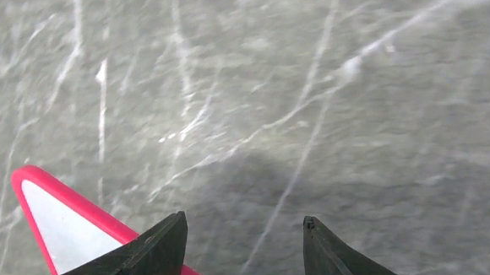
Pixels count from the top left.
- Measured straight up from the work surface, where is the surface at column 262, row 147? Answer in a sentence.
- The surface at column 262, row 147 is 0.0 cm above the work surface.
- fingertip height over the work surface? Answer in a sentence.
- The tool tip's height over the work surface is 15.8 cm.
